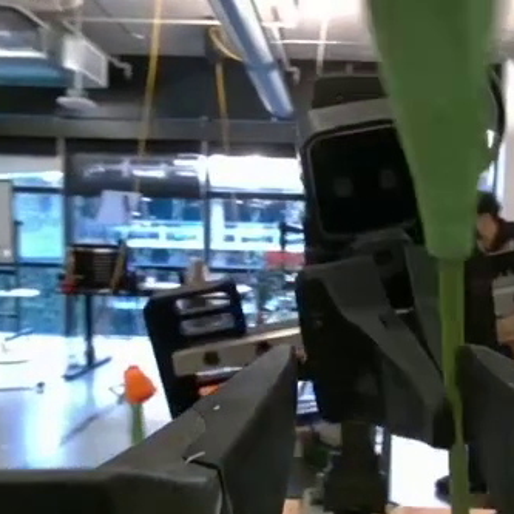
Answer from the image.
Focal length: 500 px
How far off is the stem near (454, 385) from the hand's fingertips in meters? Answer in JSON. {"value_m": 0.019}
